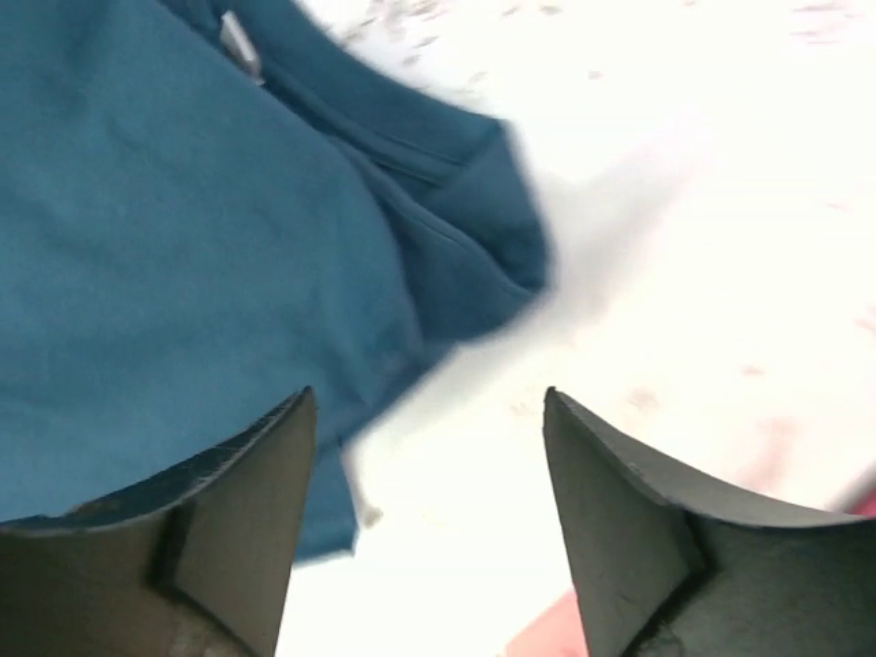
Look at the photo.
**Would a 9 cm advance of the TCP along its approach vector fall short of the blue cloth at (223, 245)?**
No.

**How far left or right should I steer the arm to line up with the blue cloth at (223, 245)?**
To be in line with the blue cloth at (223, 245), the fingertips should slide 0.066 m left.

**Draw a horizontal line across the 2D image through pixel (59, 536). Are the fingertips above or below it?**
In the 2D image, the fingertips are above pixel (59, 536).

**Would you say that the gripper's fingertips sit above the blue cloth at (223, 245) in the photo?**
No.

